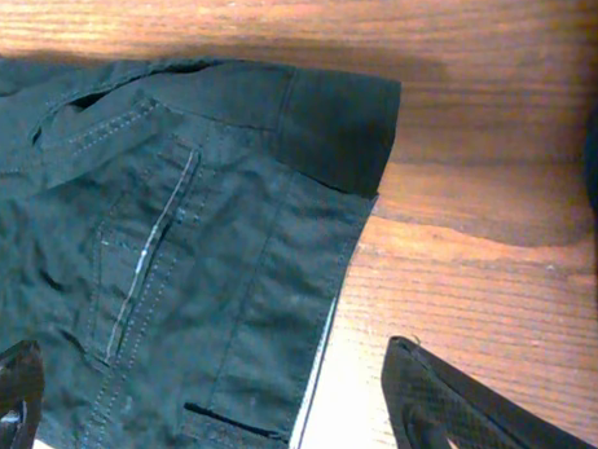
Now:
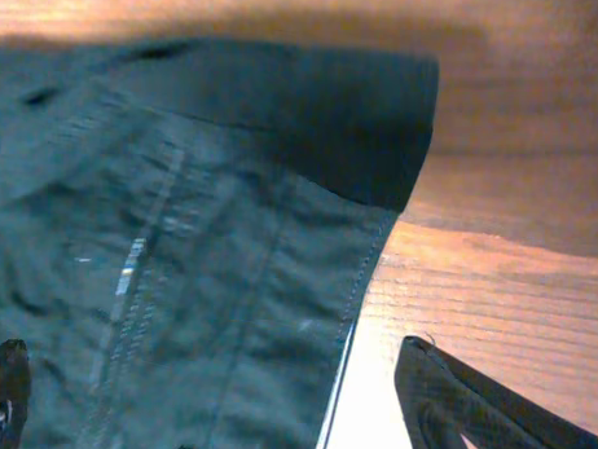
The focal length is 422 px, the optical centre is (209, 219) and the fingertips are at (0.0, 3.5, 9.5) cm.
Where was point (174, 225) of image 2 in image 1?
[185, 215]
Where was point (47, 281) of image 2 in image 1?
[72, 262]
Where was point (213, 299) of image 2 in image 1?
[217, 277]
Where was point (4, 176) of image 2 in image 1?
[44, 168]
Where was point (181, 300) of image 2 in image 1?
[189, 279]
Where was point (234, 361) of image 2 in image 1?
[235, 330]
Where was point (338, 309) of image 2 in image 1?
[322, 288]
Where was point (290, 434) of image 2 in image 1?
[281, 389]
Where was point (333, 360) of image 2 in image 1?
[317, 329]
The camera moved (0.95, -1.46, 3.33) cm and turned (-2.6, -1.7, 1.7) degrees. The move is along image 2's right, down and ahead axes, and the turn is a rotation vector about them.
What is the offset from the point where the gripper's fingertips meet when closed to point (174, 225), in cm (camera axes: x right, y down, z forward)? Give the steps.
Same point in image 1: (185, 215)
Lens distortion: small
Without the rotation = (185, 215) rotated by (2.6, 1.7, -1.7) degrees = (197, 196)
Disparity in y = 196 - 225 = -29 px
Pixels from centre = 196 - 219 = -23 px
Depth = (focal length · move down - pixels from centre · move ahead) / disparity = (422 · (-1.46) - (-23) · 3.33) / (-29) = (-616.12 - (-76.59)) / (-29) = -539.53 / (-29) = 18.6 cm
Right of the camera = (x - centre x) · depth / focal length = (174 - 209) · 18.6 / 422 = -1.5 cm
Down from the camera = (y - centre y) · depth / focal length = (225 - 219) · 18.6 / 422 = 0.3 cm
Offset = (right, down, depth) - fingertips = (-1.5, 0.3, 18.6) - (0.0, 3.5, 9.5) = (-1.5, -3.2, 9.1) cm
Would the fingertips close on that exact spot? no
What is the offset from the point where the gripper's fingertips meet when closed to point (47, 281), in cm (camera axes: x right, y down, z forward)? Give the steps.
Same point in image 1: (72, 262)
Lens distortion: small
Without the rotation = (72, 262) rotated by (2.6, 1.7, -1.7) degrees = (87, 246)
Disparity in x = 87 - 47 = 40 px
Pixels from centre = 87 - 209 = -122 px
Depth = (focal length · move right - pixels from centre · move ahead) / disparity = (422 · 0.95 - (-122) · 3.33) / 40 = (400.9 - (-406.26)) / 40 = 807.16 / 40 = 20.2 cm
Right of the camera = (x - centre x) · depth / focal length = (47 - 209) · 20.2 / 422 = -7.8 cm
Down from the camera = (y - centre y) · depth / focal length = (281 - 219) · 20.2 / 422 = 3.0 cm
Offset = (right, down, depth) - fingertips = (-7.8, 3.0, 20.2) - (0.0, 3.5, 9.5) = (-7.8, -0.5, 10.7) cm
Would the fingertips close on that exact spot? no
